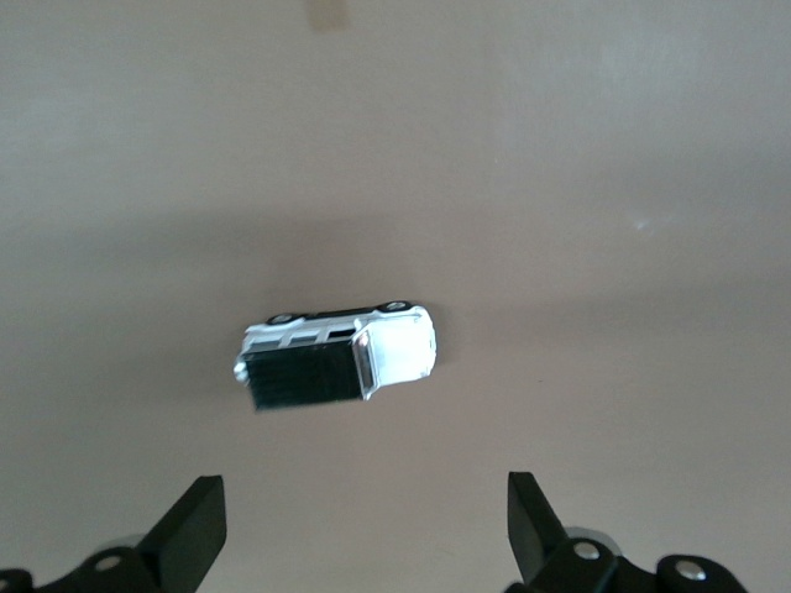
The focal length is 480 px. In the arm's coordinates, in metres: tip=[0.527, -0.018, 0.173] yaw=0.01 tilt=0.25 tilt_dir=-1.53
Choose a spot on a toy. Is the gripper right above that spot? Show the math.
Toy: at (338, 361)
Going straight down, the gripper lands at: (380, 326)
Offset right in the picture ≈ -0.025 m
Offset up in the picture ≈ -0.012 m
Picture right, in the arm's axes = (cos(yaw), sin(yaw)) = (cos(0.01), sin(0.01)) = (1.000, 0.010)
Picture up, in the arm's axes = (-sin(yaw), cos(yaw)) = (-0.010, 1.000)
Move = offset right × picture right + offset up × picture up = -0.025 × (1.000, 0.010) + (-0.012) × (-0.010, 1.000) = (-0.025, -0.012) m
Goal = tip + move = (0.527, -0.018) + (-0.025, -0.012) = (0.502, -0.030) m
Length of the move = √((-0.025)² + (-0.012)²) = 0.028 m
Lined up (within 0.02 m)? 0.028 ≥ 0.02, so no
